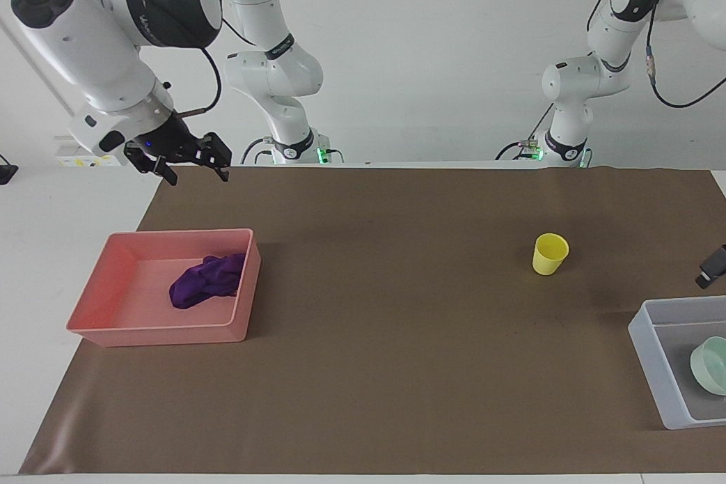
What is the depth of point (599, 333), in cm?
94.8
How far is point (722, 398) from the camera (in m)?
0.868
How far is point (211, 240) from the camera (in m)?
0.990
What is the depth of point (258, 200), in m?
1.163
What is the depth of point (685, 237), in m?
1.115
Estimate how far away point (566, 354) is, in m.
0.920
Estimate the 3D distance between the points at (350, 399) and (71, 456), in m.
0.509
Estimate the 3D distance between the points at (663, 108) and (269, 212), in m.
1.684
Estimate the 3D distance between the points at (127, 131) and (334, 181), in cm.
65.8
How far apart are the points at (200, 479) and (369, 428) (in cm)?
31.0
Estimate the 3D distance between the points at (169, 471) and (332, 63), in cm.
139.5
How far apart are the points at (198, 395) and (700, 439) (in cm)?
98.9
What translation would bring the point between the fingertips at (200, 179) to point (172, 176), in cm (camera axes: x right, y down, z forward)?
-4.0, -0.2, -1.5
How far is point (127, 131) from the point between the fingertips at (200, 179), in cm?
19.3
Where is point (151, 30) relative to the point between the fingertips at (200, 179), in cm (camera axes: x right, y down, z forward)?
6.1, -14.6, -22.9
